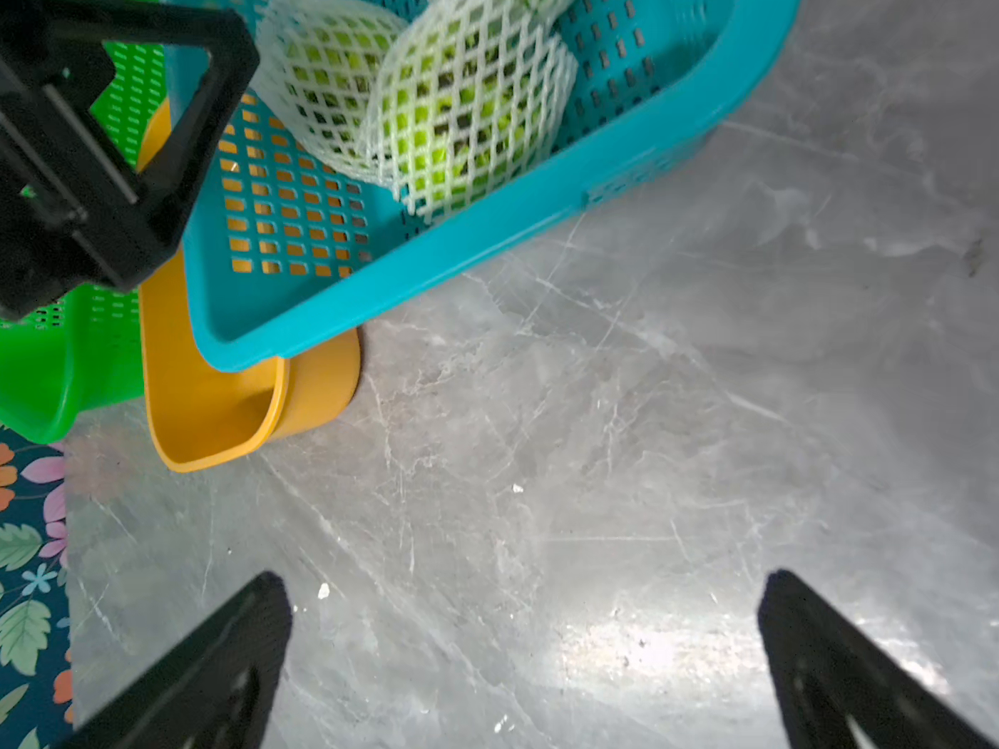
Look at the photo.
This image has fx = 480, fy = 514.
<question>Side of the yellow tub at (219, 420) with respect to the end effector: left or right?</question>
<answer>Left</answer>
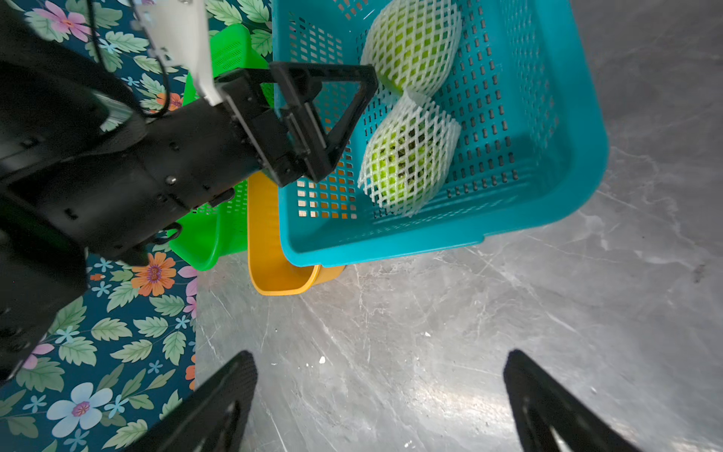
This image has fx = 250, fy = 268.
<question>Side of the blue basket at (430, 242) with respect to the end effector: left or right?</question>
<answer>Right</answer>
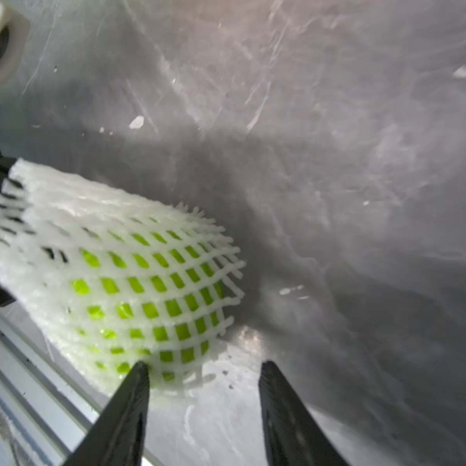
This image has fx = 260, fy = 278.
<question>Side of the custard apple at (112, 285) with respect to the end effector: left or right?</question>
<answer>Left</answer>
